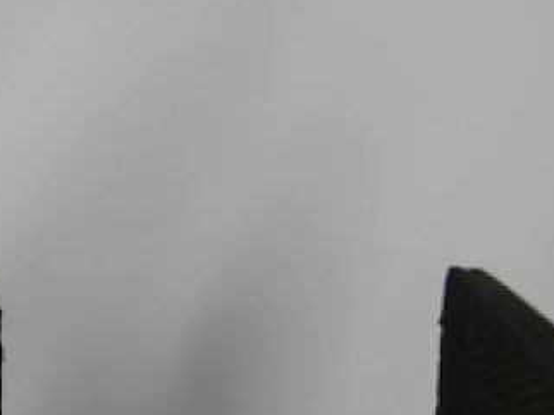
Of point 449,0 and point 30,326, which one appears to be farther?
point 449,0

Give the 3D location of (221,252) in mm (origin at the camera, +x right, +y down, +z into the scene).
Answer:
(-24, 19, 359)

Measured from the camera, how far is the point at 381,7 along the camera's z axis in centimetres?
42.9

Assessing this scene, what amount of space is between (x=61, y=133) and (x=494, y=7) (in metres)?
0.232

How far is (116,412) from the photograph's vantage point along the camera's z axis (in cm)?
32.5

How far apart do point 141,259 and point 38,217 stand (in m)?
0.047

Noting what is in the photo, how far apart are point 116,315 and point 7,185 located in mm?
75

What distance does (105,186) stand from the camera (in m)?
0.362

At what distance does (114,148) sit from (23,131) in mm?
41

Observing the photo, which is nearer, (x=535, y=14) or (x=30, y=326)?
(x=30, y=326)

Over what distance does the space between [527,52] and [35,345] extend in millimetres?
277

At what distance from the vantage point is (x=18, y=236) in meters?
0.346

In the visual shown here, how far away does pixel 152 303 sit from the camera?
34.5 centimetres

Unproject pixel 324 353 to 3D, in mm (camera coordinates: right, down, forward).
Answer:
(19, 59, 349)

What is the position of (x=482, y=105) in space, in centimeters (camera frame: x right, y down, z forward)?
(9.9, -4.9, 41.4)

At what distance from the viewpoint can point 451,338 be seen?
0.379ft

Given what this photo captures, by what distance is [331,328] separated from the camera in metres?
0.354

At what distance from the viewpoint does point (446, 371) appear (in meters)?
0.118

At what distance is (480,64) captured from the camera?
1.392 feet

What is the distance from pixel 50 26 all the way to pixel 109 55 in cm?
3.2
